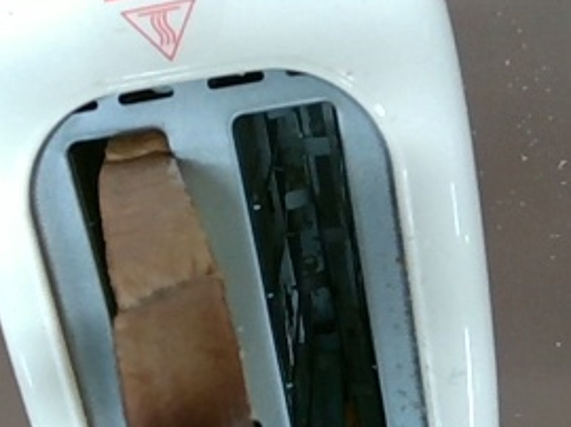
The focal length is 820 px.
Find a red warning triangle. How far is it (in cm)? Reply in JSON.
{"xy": [159, 22], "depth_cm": 18.8}
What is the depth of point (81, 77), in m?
0.191
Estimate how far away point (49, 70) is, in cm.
19.0
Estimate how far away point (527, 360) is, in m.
0.384
